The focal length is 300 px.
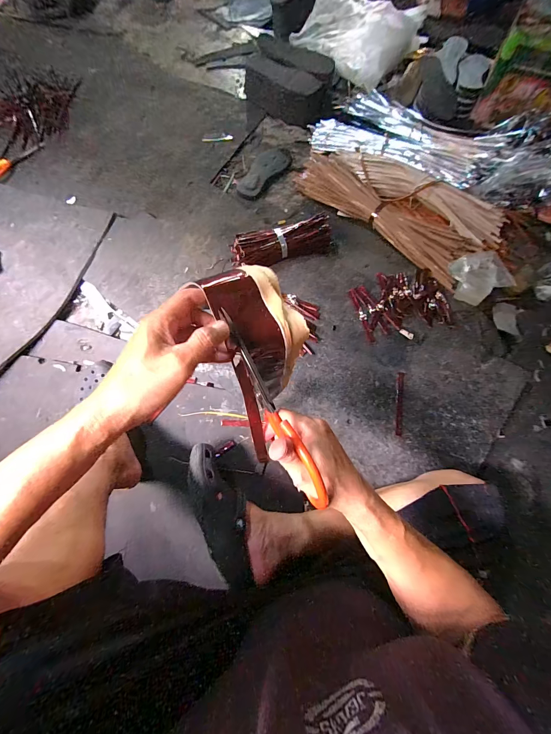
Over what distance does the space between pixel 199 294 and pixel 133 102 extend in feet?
3.935

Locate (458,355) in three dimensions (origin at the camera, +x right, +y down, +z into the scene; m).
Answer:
(0.410, -0.026, 0.681)

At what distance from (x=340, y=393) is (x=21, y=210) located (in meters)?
1.031

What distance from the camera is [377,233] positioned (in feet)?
2.708

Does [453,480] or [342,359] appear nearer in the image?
[453,480]

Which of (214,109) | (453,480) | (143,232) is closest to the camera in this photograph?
(453,480)

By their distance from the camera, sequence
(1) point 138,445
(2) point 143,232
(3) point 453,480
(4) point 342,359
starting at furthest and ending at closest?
1. (2) point 143,232
2. (4) point 342,359
3. (1) point 138,445
4. (3) point 453,480

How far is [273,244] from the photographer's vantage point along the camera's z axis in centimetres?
75.2

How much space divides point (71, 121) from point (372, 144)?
994mm

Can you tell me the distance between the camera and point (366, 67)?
2.990ft

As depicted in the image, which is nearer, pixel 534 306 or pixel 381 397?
pixel 381 397

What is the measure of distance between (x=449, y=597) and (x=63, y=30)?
1987 millimetres

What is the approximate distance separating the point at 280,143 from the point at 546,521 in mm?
1209

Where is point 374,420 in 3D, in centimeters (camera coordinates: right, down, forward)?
(20.9, 11.2, 64.2)

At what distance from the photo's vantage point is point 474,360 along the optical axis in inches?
26.45

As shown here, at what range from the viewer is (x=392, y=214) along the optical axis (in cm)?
81.5

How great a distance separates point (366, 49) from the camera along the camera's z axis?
0.907m

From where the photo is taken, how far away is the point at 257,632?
46.5 cm

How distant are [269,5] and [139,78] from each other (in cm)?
55.9

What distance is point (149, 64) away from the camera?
44.01 inches

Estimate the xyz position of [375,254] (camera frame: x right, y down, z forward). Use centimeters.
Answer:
(26.1, -29.4, 79.3)

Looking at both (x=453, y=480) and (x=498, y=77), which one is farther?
(x=498, y=77)

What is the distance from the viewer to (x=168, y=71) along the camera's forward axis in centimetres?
112.3
